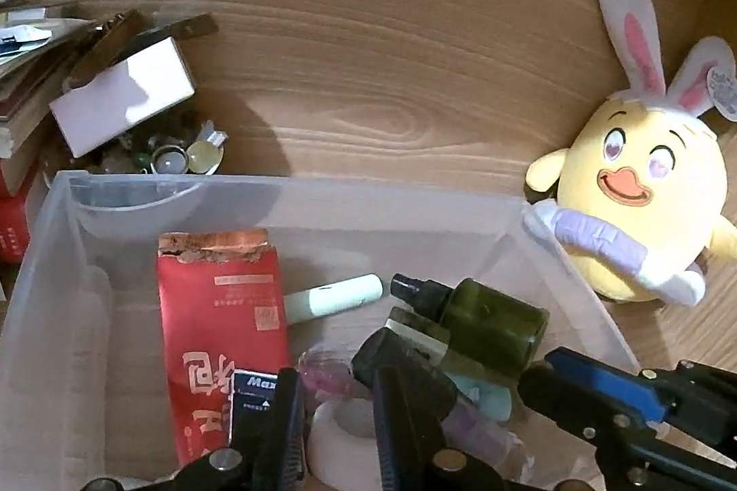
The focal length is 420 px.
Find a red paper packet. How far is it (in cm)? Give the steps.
Position in the image: (221, 333)
Edges: (163, 351), (288, 335)
Size in pixels = √((288 − 163)² + (351 − 335)²) = 126 px
Physical size ≈ 5.4 cm
Depth = focal length × physical size / size in pixels = 420 × 5.4 / 126 = 18.0 cm
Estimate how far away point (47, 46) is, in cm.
12.1
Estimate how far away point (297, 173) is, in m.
0.317
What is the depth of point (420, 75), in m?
0.279
